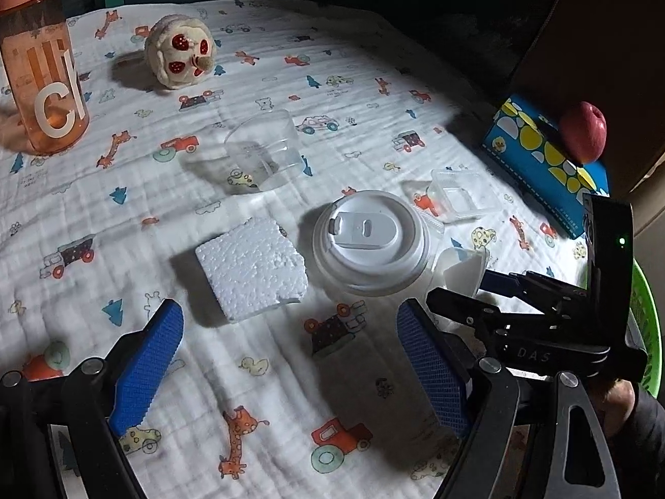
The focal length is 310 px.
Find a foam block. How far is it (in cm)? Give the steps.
Position in the image: (253, 271)
Endpoints: (212, 291), (296, 250)
Apparent size = √((296 - 212)² + (291 - 250)²) = 93 px
True size ≈ 6.2 cm
Distance from the camera = focal length · true size / apparent size = 310 · 6.2 / 93 = 20.7 cm
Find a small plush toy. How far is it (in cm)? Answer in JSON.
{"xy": [182, 52], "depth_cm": 29.2}
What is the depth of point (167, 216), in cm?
24.0
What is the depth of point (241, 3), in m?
0.495
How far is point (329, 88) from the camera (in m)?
0.396
